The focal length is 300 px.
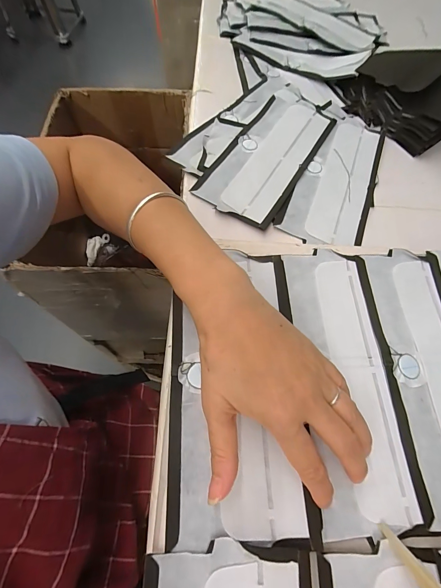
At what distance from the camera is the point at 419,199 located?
385mm

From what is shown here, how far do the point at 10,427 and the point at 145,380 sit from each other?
0.794 feet

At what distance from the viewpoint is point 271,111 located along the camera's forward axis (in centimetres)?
43.3

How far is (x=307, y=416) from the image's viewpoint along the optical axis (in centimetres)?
20.6

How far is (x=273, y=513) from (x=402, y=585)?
9.5 cm

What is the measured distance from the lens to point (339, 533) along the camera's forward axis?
0.22 meters

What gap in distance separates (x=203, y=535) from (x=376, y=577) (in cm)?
12.2

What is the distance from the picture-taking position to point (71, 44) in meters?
1.59

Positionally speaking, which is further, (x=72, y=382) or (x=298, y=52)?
(x=298, y=52)

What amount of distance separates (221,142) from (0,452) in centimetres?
40.0

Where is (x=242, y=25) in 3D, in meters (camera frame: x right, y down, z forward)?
(0.039, -0.480, 0.512)

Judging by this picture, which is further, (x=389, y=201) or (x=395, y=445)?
(x=389, y=201)

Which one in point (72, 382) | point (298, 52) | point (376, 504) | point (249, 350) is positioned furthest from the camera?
point (298, 52)

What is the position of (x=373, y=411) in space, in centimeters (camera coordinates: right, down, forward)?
(13.0, 9.9, 25.6)

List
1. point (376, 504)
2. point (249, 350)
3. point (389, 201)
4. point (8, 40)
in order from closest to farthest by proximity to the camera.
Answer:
point (249, 350) → point (376, 504) → point (389, 201) → point (8, 40)

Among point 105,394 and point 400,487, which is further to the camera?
point 105,394

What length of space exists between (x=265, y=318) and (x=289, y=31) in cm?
57.2

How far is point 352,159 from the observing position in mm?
402

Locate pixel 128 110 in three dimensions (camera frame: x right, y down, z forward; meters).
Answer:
(-0.171, -0.342, 0.546)

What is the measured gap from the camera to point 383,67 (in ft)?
1.39

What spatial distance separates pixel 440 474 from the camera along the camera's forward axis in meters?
0.24

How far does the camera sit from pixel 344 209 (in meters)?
0.37

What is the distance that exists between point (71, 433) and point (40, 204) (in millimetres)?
194
